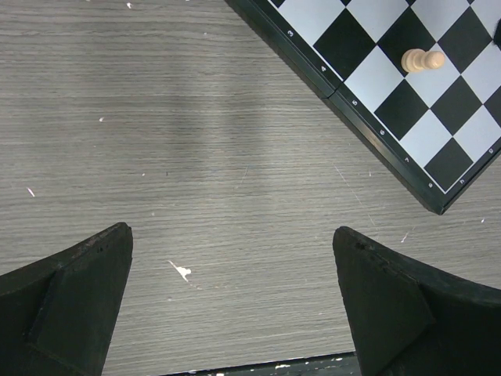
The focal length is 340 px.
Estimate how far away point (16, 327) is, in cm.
7.2
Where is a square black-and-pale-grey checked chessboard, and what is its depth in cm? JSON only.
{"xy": [438, 117], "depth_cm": 24.7}
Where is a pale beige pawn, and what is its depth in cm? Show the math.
Location: (418, 60)
Edges: (401, 60), (445, 60)
Size in pixels = 445 - 401 = 44 px
Real size: about 2.7 cm
Distance from the camera = focal length * real size / size in pixels = 340 * 2.7 / 44 = 20.9 cm
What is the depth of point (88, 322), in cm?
10.6
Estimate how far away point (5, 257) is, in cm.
23.7
